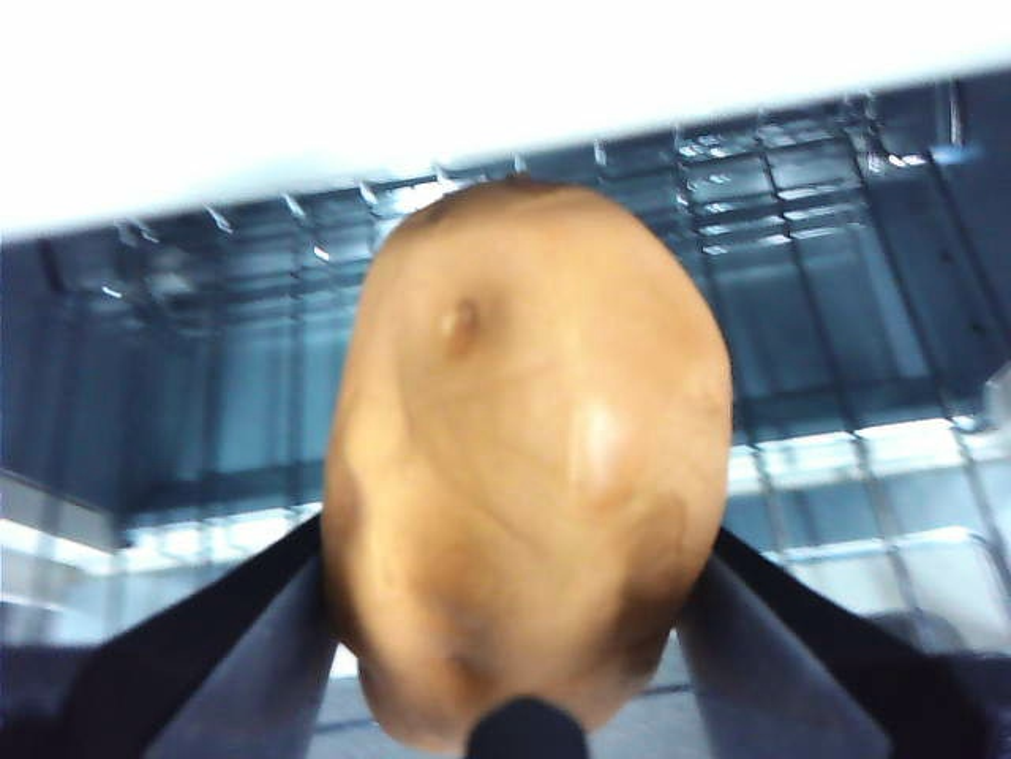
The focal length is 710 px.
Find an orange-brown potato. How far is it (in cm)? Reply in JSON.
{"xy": [531, 438], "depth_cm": 7.4}
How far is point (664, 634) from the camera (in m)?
0.089
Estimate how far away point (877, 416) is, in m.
0.202
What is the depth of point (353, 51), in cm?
10.5
